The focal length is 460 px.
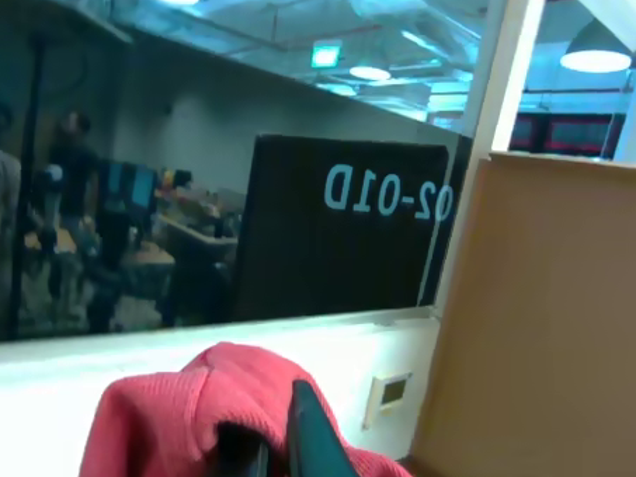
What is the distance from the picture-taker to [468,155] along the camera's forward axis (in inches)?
42.95

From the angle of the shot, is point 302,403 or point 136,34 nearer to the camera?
point 302,403

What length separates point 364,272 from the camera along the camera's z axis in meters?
0.959

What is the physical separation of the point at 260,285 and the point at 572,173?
63.6 cm

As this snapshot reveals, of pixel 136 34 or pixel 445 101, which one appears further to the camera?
pixel 445 101

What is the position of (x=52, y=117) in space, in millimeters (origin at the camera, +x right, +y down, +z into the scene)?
(-322, -148, 528)

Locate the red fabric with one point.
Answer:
[170, 420]

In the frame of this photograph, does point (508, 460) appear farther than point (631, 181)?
Yes

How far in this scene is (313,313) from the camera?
0.892m

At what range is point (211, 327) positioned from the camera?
0.742 metres

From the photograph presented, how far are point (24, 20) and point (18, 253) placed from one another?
272 mm

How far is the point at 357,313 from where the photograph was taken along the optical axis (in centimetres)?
97.7

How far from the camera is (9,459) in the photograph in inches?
21.55

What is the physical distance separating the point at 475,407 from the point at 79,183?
977 millimetres

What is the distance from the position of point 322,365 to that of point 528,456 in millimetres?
506

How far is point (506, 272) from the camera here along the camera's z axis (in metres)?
1.018

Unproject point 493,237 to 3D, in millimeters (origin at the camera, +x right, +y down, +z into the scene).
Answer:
(385, -1, 1036)

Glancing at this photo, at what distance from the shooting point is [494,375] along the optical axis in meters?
1.053
